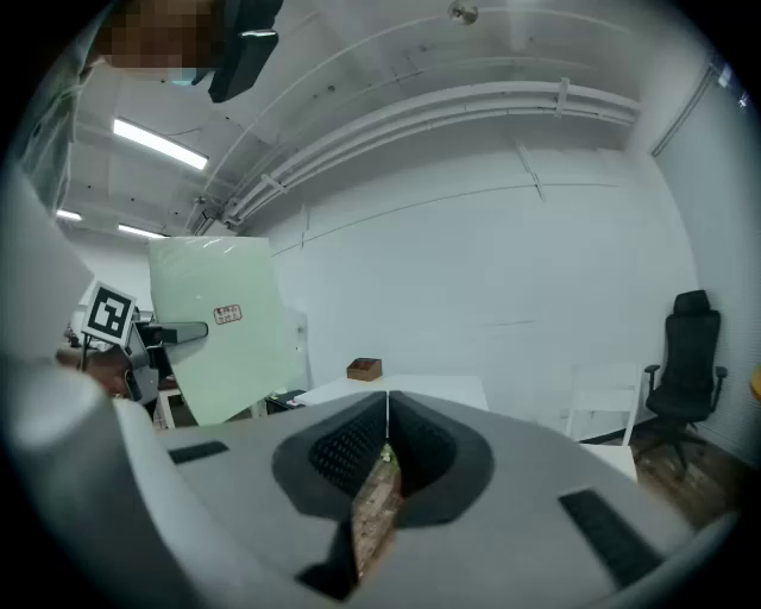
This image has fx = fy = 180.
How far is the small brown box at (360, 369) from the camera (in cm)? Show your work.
Actual size ≈ 23.7 cm
Edge pixels: (346, 369), (381, 369)
Size in pixels = 381 - 346 = 35 px
Distance from the camera = focal length · actual size / size in pixels = 180 · 23.7 / 35 = 121.9 cm
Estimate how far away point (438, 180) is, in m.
1.428
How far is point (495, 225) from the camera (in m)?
1.203
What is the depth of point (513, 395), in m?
1.039
